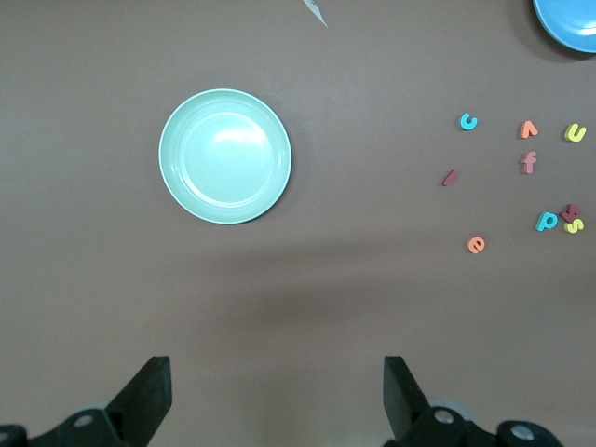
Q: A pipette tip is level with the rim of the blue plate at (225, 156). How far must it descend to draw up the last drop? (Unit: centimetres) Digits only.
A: 2
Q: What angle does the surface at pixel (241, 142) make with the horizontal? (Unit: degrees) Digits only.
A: 1
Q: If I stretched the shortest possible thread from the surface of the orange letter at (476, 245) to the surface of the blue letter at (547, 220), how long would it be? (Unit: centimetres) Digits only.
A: 8
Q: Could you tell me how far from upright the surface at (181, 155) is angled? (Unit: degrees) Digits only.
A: 68
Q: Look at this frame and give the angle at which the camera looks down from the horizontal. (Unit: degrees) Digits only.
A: 81
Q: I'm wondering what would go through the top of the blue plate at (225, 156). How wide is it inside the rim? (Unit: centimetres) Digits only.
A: 19
